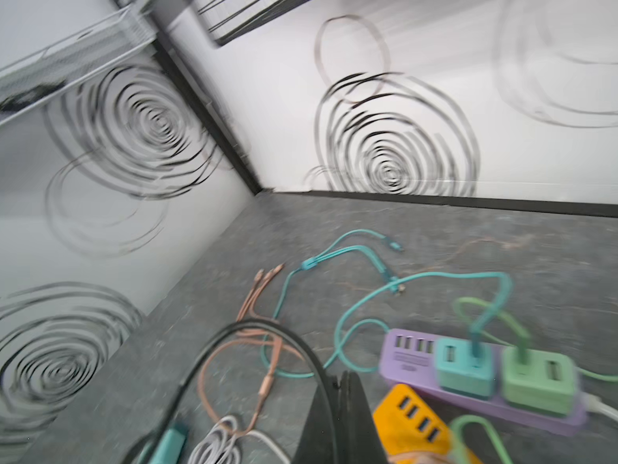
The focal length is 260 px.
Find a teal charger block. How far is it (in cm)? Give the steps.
Location: (465, 374)
Endpoints: (463, 394), (466, 340)
Size in the image = sqrt((466 - 463)**2 + (394 - 340)**2) = 54 px
Actual size ~ 4.4 cm
Depth = focal length * actual size / size in the image = 260 * 4.4 / 54 = 21.2 cm
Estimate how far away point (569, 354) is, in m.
0.240
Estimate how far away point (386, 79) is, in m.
0.393
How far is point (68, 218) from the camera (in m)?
0.499
